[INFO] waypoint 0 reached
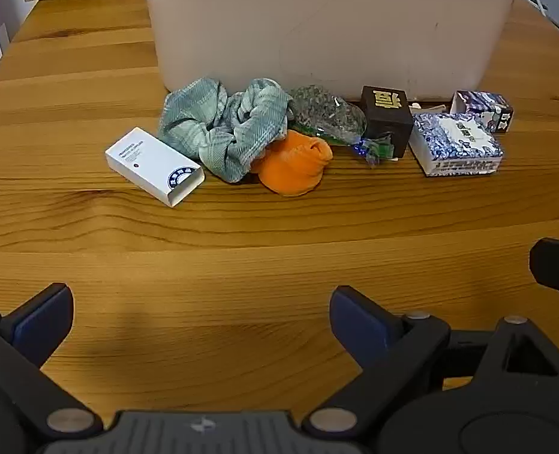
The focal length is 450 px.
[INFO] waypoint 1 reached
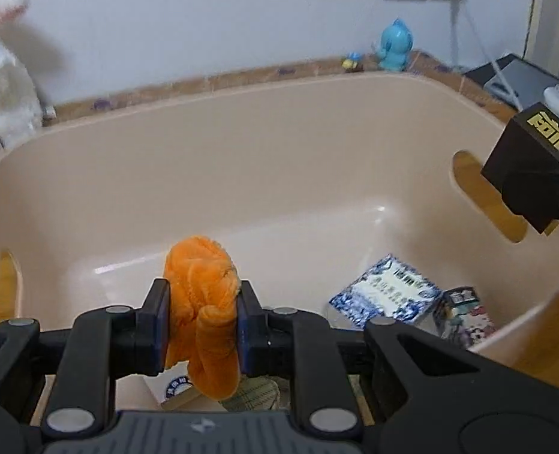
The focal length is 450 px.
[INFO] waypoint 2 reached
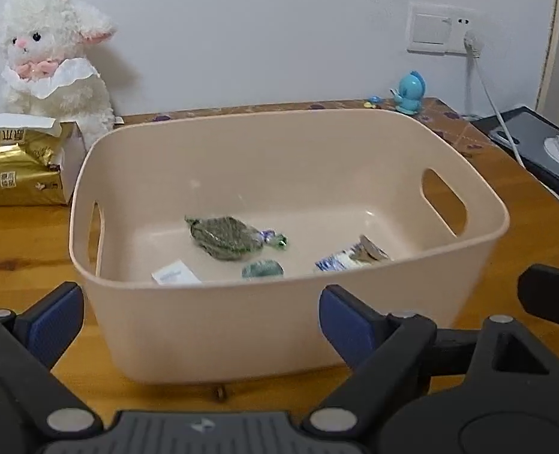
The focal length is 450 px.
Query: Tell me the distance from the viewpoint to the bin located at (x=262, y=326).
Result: 10.1 in
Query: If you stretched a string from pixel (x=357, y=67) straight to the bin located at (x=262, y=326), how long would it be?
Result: 23.0 in
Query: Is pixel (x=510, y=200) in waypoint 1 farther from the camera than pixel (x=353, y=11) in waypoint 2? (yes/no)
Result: no
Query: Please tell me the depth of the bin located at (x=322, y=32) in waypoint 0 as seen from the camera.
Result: 10.8 in
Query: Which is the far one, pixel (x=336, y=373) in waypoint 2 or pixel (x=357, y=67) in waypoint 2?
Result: pixel (x=357, y=67) in waypoint 2
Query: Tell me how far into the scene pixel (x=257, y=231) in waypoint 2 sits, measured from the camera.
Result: 17.0 in
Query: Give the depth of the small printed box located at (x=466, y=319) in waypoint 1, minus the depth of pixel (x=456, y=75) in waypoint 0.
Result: -2.6 in
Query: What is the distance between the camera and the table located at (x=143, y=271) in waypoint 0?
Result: 9.3 in
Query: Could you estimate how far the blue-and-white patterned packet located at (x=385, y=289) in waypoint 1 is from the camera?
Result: 11.0 in
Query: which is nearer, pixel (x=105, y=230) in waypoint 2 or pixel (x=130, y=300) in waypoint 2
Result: pixel (x=130, y=300) in waypoint 2
